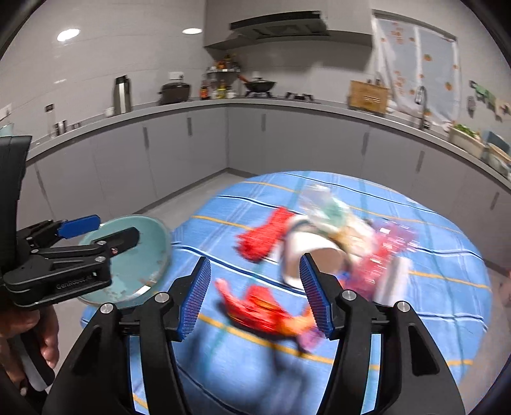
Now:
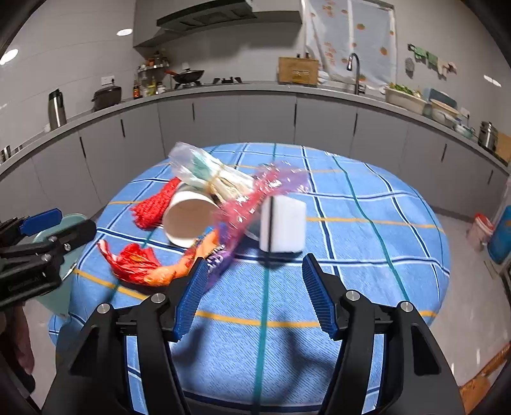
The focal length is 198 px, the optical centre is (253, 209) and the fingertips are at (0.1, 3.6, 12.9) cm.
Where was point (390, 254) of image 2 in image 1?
[455, 310]
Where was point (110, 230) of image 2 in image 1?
[206, 253]
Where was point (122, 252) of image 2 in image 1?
[249, 297]
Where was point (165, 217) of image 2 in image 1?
[288, 256]
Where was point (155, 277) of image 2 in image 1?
[290, 327]
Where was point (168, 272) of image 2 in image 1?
[305, 324]
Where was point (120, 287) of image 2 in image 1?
[231, 327]
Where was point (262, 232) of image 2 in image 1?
[382, 287]
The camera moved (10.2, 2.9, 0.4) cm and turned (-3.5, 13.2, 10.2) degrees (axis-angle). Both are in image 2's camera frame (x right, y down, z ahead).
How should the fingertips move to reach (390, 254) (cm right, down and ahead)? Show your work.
In image 1: (455, 310)
Lens distortion: too large to triangulate
Estimated depth ~ 20.5 cm
Right of the camera ~ 17.8 cm
Down from the camera ~ 5.9 cm
From the fingertips = (right, down, depth) - fingertips = (17.8, 5.9, 20.5) - (0.1, 3.6, 12.9) = (17.7, 2.3, 7.6) cm
Is that point where the fingertips would close? no
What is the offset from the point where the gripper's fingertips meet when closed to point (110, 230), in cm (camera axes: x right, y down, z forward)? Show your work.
In image 1: (206, 253)
Lens distortion: too large to triangulate
Estimated depth ~ 23.6 cm
Right of the camera ~ -21.2 cm
Down from the camera ~ 3.2 cm
From the fingertips = (right, down, depth) - fingertips = (-21.2, 3.2, 23.6) - (0.1, 3.6, 12.9) = (-21.3, -0.4, 10.7) cm
Is that point where the fingertips would close? no
